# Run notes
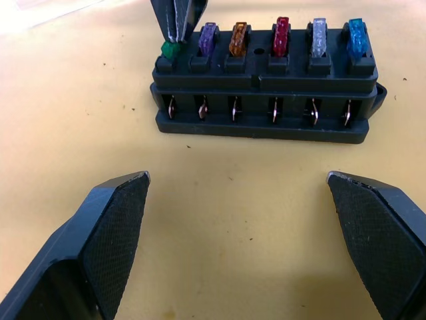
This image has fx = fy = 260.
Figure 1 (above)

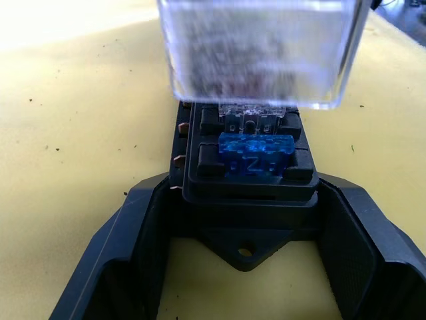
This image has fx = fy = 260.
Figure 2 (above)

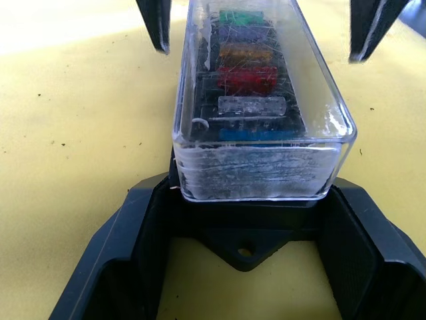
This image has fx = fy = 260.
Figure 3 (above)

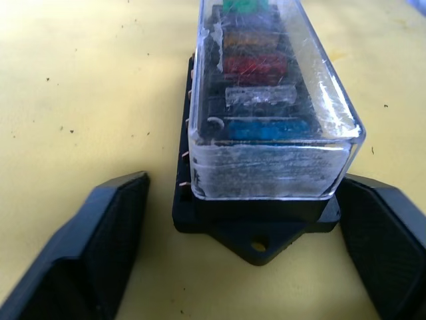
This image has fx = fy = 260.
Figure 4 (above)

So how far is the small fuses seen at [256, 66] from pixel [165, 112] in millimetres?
56 mm
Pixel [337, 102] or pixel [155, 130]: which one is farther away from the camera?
pixel [155, 130]
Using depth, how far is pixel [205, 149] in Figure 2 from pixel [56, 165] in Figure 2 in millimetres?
70 mm
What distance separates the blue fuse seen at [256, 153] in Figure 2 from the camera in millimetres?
74 mm
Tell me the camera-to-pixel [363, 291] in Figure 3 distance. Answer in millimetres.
62 mm
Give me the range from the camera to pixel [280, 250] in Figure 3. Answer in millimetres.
82 mm
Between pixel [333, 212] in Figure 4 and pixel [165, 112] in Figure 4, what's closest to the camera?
pixel [333, 212] in Figure 4
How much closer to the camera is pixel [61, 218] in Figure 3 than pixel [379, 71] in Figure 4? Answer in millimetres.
57 mm
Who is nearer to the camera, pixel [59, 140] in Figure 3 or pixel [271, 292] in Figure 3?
pixel [271, 292] in Figure 3
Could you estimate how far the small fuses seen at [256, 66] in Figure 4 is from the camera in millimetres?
84 mm
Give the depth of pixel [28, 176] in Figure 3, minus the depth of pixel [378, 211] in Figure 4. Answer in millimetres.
35 mm
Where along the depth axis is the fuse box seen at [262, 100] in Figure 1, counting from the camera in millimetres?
111 mm
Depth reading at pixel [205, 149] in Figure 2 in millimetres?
79 mm
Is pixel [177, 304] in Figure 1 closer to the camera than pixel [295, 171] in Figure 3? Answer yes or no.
no
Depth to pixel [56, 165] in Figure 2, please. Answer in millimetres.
110 mm
